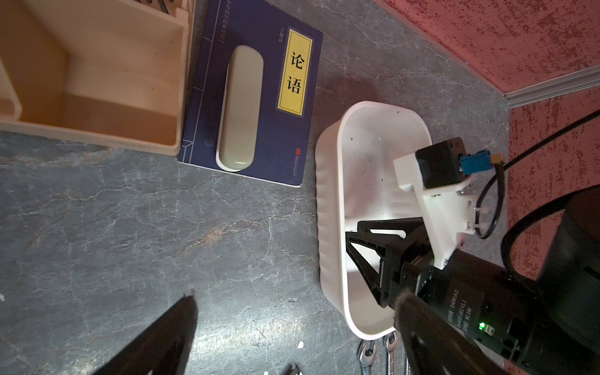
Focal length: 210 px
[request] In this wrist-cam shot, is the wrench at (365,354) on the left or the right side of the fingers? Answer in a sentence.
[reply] To center on the wrench at (365,354), the arm must translate right.
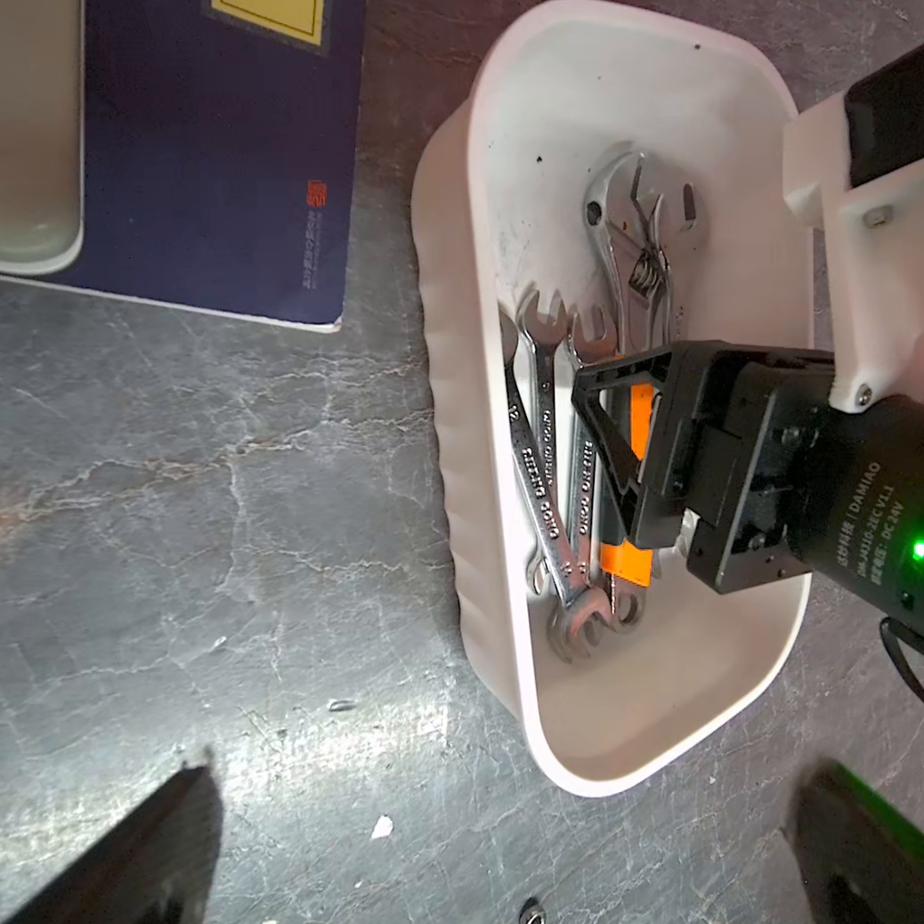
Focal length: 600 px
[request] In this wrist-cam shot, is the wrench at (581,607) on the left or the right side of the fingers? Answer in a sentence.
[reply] To center on the wrench at (581,607), the arm must translate right.
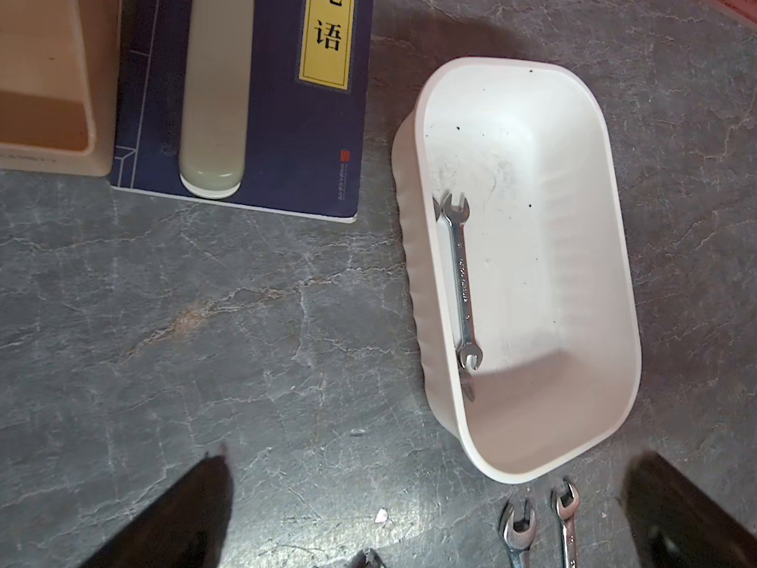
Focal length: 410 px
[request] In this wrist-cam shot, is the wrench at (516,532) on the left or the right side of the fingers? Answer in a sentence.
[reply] To center on the wrench at (516,532), the arm must translate right.
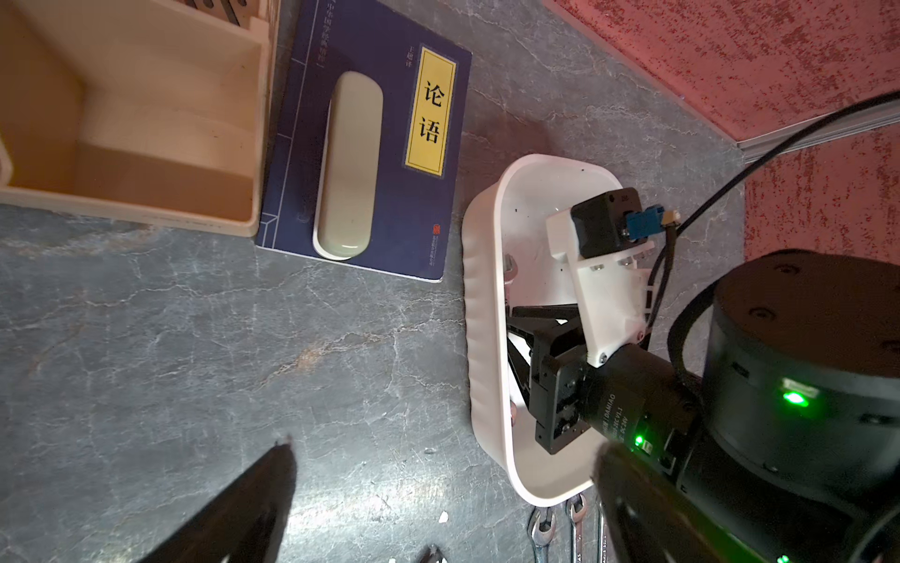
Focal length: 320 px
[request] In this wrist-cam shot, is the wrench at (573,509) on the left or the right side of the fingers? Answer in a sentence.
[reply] To center on the wrench at (573,509), the arm must translate right.
